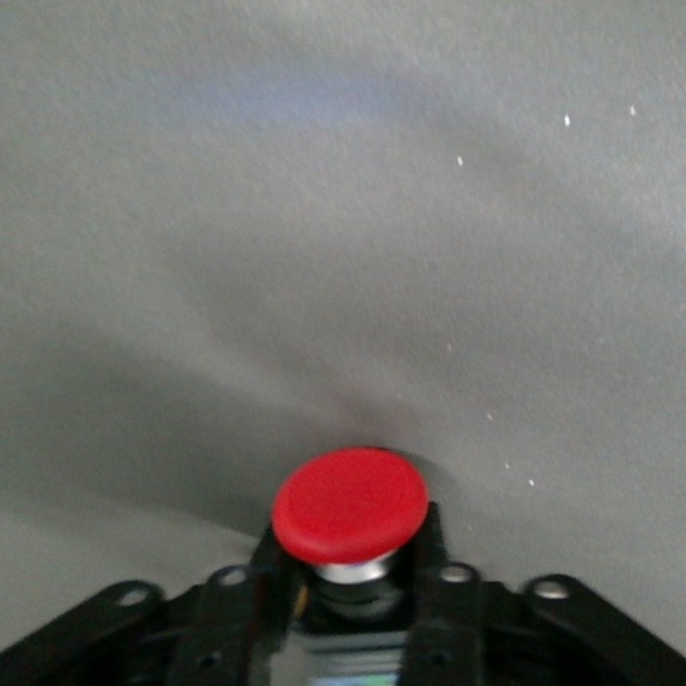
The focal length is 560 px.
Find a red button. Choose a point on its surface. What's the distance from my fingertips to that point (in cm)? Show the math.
Where the fingertips would meet: at (359, 558), depth ≈ 16.4 cm
Red button: at (353, 506), depth ≈ 13.2 cm
Ahead = object depth - fingertip depth = 13.2 - 16.4 = -3.2 cm
Right of the fingertips ≈ 0.1 cm
Down from the fingertips ≈ -2.5 cm
Straight-line distance = √(ahead² + right² + down²) = √((-3.2)² + 0.1² + (-2.5)²) = 4.1 cm
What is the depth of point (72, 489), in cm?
16.3
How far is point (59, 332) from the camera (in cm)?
14.4
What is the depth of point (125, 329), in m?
0.144
